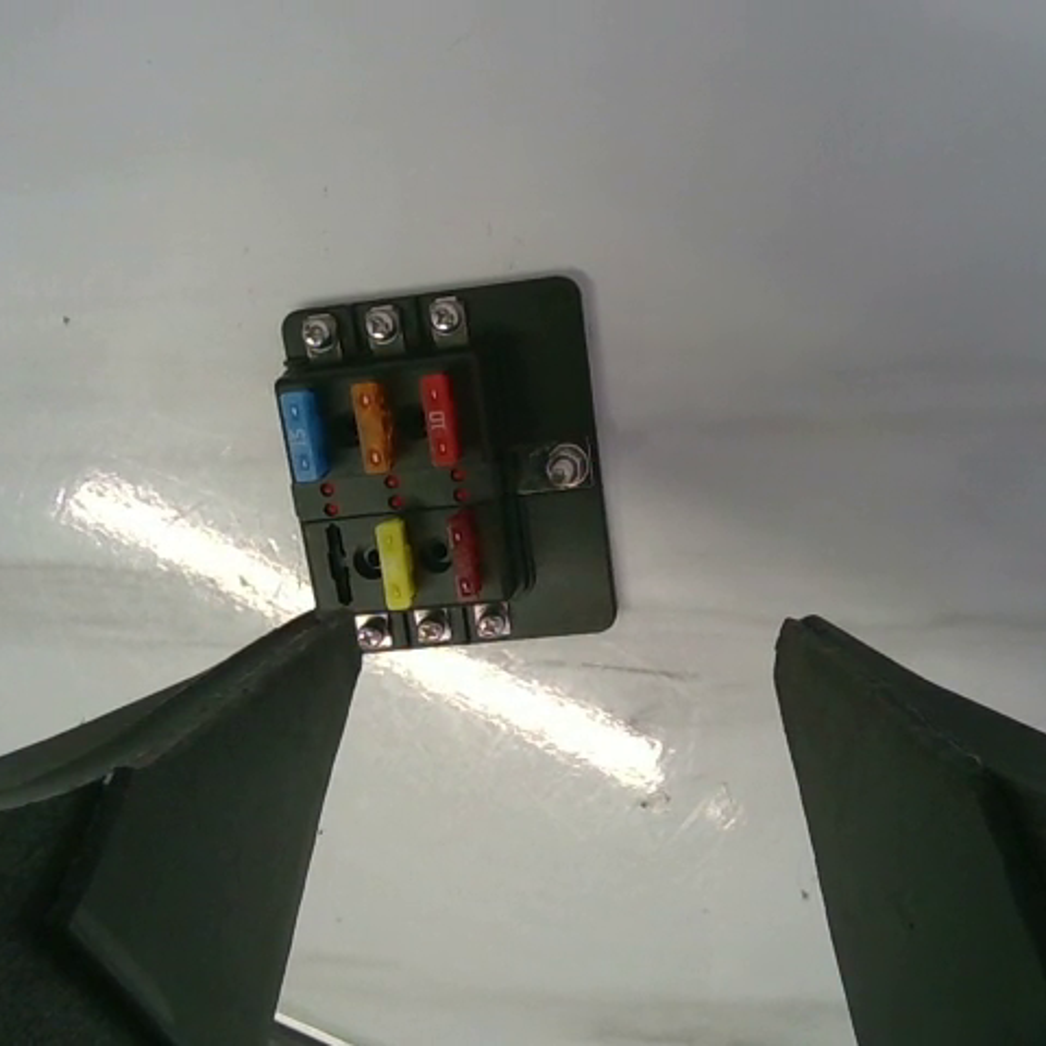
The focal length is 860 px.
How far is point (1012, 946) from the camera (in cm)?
7.2
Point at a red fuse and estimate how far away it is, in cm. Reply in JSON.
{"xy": [436, 393], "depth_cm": 17.4}
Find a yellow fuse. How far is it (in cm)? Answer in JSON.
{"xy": [397, 576], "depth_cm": 18.3}
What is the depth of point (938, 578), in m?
0.20
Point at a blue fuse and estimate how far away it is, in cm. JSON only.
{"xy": [301, 415], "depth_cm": 17.7}
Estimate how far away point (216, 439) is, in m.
0.21
